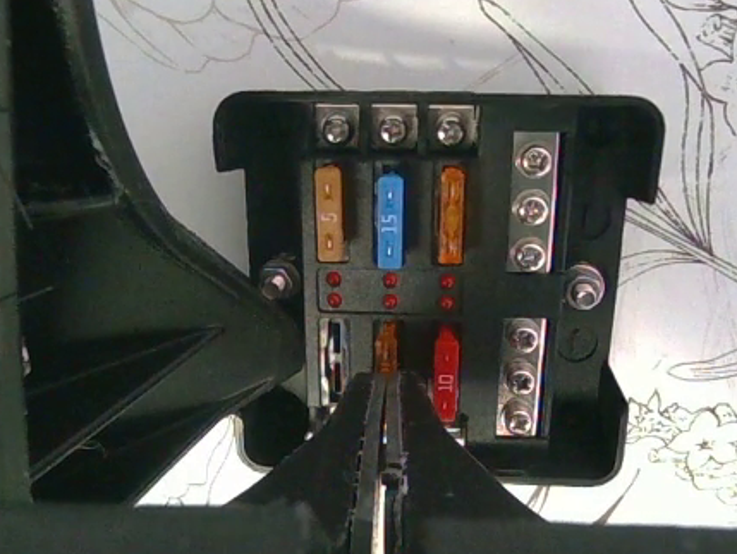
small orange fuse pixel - (x=387, y=346)
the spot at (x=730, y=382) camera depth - 17.4cm
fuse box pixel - (x=430, y=289)
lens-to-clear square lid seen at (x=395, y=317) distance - not in this picture
